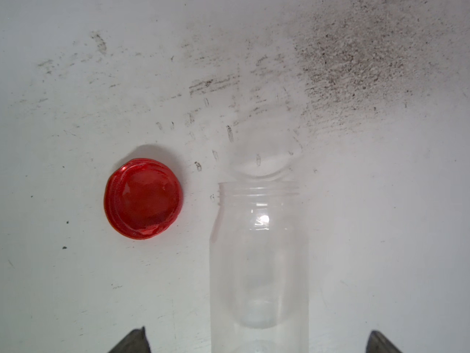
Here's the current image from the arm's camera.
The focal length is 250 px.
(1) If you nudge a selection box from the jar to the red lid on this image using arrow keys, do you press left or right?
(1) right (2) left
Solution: (2) left
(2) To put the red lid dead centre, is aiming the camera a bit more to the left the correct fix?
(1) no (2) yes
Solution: (2) yes
